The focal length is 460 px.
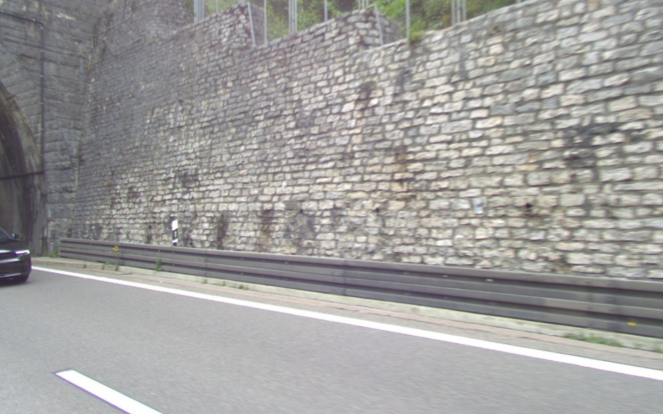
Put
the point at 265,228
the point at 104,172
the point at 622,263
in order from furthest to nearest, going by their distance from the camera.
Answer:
the point at 104,172, the point at 265,228, the point at 622,263

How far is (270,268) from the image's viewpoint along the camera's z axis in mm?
9138

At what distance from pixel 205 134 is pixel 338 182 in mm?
4958

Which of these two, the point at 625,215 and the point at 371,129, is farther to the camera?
the point at 371,129

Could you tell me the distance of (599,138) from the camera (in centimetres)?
645

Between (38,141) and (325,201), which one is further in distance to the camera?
(38,141)

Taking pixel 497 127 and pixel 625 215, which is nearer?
pixel 625 215

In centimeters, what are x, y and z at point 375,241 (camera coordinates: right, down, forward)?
(78, 60, 837)

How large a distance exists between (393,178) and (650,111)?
150 inches

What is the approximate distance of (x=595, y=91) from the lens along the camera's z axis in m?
6.65

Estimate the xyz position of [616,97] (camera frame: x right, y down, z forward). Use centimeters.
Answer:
(387, -145, 648)

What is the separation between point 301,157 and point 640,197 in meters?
6.09

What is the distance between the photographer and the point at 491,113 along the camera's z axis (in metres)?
7.50

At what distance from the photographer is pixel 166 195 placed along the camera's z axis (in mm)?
12975

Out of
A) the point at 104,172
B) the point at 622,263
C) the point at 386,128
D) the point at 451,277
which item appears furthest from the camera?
the point at 104,172

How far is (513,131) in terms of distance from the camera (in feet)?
23.7

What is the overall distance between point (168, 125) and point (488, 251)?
33.4ft

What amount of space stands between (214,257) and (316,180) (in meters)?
2.99

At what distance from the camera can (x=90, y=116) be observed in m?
17.0

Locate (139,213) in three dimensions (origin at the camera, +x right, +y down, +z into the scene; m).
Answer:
(-5.77, 0.19, 13.65)

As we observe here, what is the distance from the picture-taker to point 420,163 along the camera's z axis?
8095 millimetres

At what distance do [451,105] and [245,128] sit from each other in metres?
5.35

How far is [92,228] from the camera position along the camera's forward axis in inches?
602
